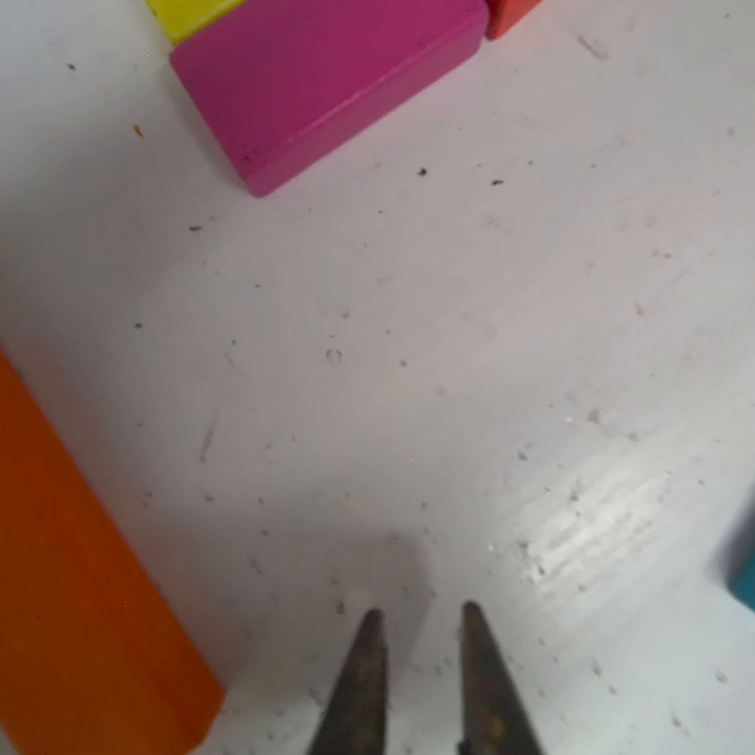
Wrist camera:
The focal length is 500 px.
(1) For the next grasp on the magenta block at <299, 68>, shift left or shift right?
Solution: Left.
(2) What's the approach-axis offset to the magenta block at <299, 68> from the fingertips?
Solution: Around 50 mm.
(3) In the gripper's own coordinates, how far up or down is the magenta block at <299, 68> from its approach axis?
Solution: Up by 89 mm.
